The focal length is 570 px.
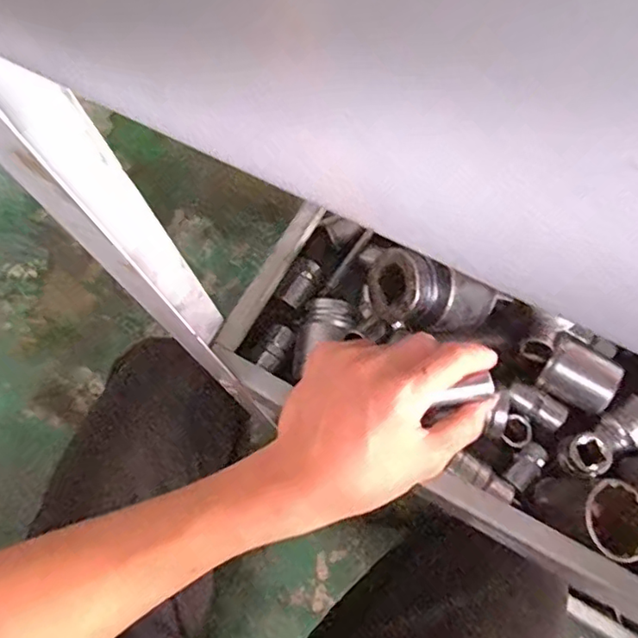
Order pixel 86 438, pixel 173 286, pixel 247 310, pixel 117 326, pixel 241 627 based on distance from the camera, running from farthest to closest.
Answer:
pixel 117 326, pixel 241 627, pixel 86 438, pixel 247 310, pixel 173 286

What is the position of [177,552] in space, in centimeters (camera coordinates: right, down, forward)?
(-7.2, 11.7, 29.5)

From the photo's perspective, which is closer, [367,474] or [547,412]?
[367,474]

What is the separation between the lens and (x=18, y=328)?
34.62 inches

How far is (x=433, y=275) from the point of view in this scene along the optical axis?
13.26 inches

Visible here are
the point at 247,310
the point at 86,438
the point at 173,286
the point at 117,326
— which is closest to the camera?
the point at 173,286

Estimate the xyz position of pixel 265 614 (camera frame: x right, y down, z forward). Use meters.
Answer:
(-0.067, 0.367, 0.740)

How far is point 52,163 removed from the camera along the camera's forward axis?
17.7cm

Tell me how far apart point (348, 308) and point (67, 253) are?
696 millimetres

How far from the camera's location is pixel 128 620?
306 millimetres

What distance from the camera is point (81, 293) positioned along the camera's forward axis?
0.89 meters

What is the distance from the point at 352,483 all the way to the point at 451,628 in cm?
24.5

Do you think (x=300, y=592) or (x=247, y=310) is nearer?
(x=247, y=310)

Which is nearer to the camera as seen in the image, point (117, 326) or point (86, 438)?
point (86, 438)

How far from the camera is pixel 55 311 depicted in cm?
88.1

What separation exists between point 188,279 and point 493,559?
1.194 feet

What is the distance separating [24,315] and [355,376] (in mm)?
763

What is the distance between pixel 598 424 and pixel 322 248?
0.21m

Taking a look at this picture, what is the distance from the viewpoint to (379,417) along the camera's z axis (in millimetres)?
285

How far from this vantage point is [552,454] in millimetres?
375

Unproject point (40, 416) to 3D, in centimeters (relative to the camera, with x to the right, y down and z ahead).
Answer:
(-40.9, 14.3, 84.0)

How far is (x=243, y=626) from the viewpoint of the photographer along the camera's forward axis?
736 millimetres

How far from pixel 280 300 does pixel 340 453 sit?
13.6 centimetres
